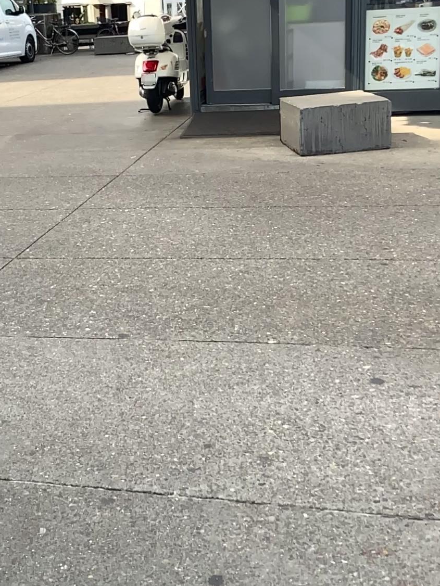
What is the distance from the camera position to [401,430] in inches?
110

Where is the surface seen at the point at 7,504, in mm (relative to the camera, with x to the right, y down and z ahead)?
(-624, 617, 2462)

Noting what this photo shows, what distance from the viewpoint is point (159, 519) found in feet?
7.83

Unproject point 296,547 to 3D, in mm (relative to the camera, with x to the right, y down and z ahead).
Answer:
(196, 662, 2266)

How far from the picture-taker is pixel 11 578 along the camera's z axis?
216 centimetres

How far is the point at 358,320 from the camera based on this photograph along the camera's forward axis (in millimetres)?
3661

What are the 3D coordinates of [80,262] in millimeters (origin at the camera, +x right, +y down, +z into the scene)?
(-767, -168, 4564)

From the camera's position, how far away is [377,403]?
2968 mm

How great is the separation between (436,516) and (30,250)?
3071 millimetres

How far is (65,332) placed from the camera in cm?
367

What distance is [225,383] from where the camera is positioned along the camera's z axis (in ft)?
10.4

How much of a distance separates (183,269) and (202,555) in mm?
2280

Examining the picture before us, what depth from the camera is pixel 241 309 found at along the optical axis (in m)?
3.85

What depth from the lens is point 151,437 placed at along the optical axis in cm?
280
